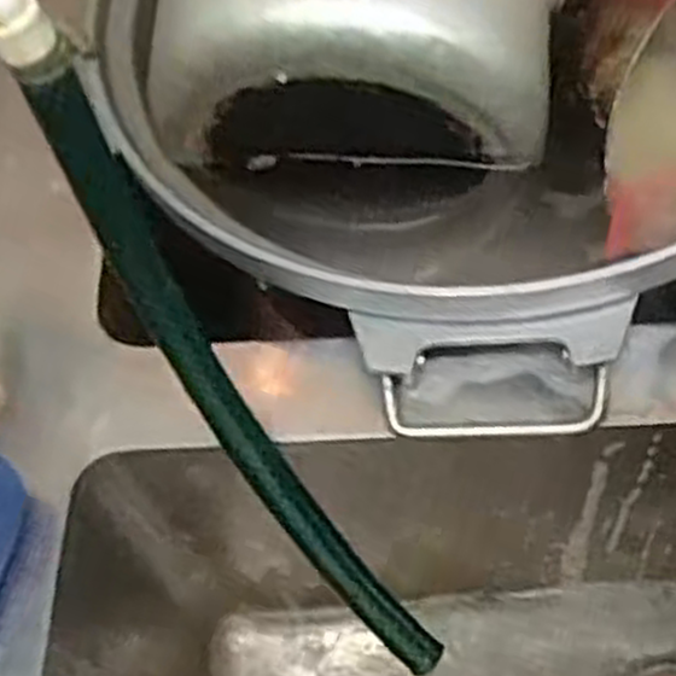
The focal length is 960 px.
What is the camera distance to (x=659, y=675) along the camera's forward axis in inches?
26.25

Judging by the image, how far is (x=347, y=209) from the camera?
57.3cm

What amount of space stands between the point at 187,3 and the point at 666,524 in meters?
0.416

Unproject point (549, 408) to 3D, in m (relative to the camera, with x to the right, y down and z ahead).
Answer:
(0.106, 0.036, 0.474)

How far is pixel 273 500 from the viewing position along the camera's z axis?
0.480 m

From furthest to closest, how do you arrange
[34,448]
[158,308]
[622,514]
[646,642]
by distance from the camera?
[646,642]
[622,514]
[34,448]
[158,308]

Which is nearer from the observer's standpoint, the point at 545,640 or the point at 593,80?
the point at 593,80

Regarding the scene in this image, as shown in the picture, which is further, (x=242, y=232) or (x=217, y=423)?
(x=242, y=232)

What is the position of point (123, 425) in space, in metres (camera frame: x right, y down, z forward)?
(-0.108, 0.046, 0.506)

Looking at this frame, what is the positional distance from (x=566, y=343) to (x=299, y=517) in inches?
6.27

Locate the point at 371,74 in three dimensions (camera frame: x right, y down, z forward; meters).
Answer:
(0.017, -0.123, 0.463)

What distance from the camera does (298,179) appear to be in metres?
0.552

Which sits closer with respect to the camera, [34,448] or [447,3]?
[447,3]

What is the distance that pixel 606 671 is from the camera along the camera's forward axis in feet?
2.204

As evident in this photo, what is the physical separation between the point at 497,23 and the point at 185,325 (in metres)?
0.215

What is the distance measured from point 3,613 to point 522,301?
283 mm

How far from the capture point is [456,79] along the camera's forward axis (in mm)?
465

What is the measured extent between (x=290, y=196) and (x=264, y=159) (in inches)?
1.37

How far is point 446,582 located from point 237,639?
0.538 feet

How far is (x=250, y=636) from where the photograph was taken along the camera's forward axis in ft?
2.387

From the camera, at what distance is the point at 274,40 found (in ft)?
1.485

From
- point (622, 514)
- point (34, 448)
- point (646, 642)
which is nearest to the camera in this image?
point (34, 448)

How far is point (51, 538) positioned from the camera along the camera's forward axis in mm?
478
